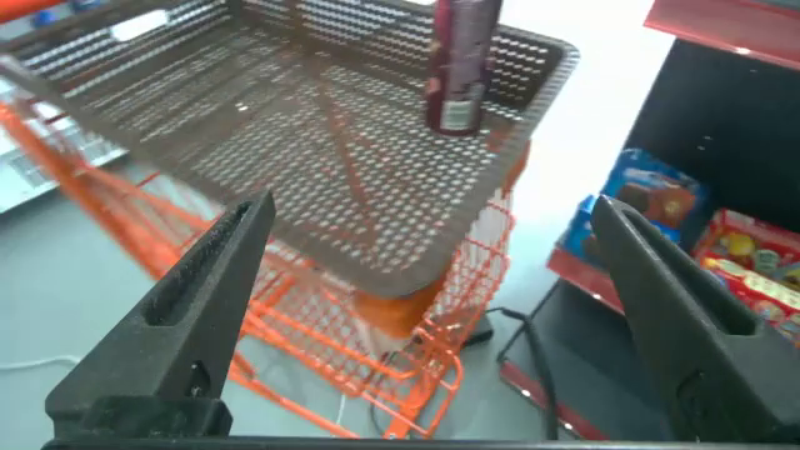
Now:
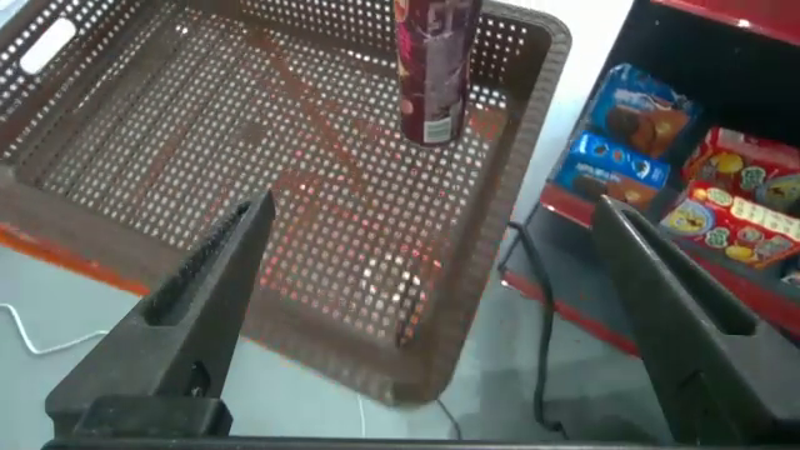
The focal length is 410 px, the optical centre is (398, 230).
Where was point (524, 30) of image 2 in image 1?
[544, 50]
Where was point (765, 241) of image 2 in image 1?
[785, 320]
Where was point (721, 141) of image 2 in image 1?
[730, 221]
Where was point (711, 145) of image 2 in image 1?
[720, 224]
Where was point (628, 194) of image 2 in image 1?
hidden
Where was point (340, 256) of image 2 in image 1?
[345, 204]
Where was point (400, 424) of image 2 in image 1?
out of view
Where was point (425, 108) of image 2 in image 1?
[449, 83]
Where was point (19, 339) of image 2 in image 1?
out of view
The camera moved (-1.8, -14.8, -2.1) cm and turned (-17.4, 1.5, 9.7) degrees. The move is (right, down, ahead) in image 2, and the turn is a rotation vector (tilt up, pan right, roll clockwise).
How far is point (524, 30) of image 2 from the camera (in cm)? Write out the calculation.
In image 1: (544, 50)
Lens distortion: small
Without the rotation = (544, 50) rotated by (17.4, -1.5, -9.7) degrees = (512, -153)
Parallax in y = -153 - 30 = -183 px
Pixels from centre = -153 - 230 = -383 px
Depth = (focal length * move down - pixels from centre * move ahead) / parallax = (410 * (-14.8) - (-383) * (-2.1)) / (-183) = (-6068 - 804.3) / (-183) = -6872.3 / (-183) = 37.6 cm
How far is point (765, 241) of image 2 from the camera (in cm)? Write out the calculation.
In image 1: (785, 320)
Lens distortion: small
Without the rotation = (785, 320) rotated by (17.4, -1.5, -9.7) degrees = (766, 130)
Parallax in y = 130 - 241 = -111 px
Pixels from centre = 130 - 230 = -100 px
Depth = (focal length * move down - pixels from centre * move ahead) / parallax = (410 * (-14.8) - (-100) * (-2.1)) / (-111) = (-6068 - 210) / (-111) = -6278 / (-111) = 56.6 cm
